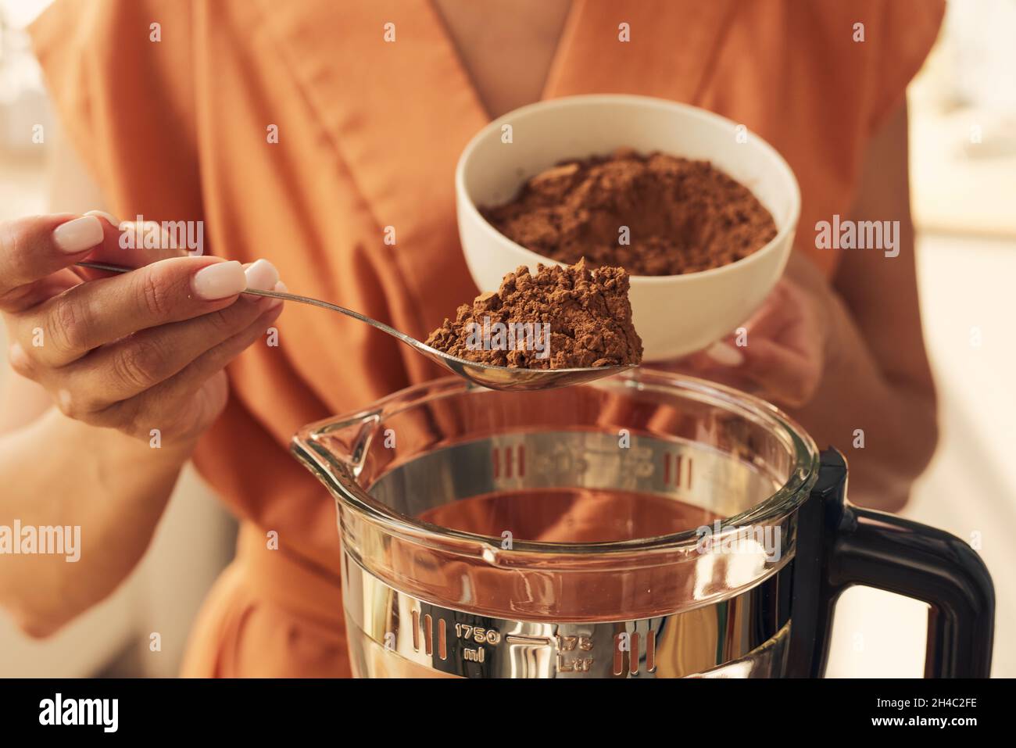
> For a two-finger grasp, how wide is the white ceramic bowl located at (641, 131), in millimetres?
121mm
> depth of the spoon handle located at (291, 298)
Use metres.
0.442m
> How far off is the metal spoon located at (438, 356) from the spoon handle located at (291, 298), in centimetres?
4.7cm
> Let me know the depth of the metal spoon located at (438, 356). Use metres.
0.442m
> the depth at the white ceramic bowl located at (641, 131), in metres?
0.565m
